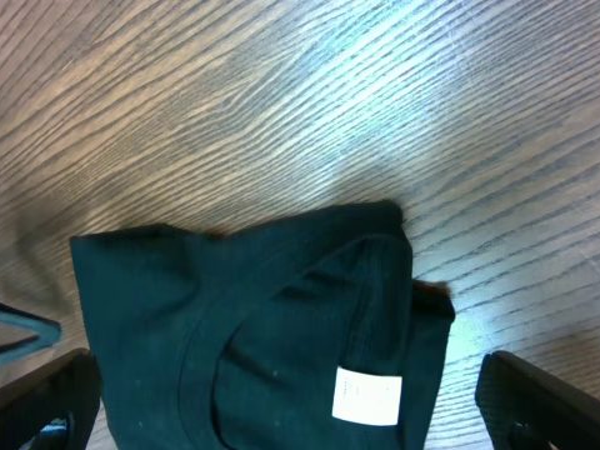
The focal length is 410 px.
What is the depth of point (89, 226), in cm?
28.9
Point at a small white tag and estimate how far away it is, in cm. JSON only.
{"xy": [365, 393], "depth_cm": 21.3}
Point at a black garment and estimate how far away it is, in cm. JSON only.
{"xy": [230, 318], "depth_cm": 24.7}
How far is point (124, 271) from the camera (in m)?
0.266
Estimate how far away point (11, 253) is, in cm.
32.1
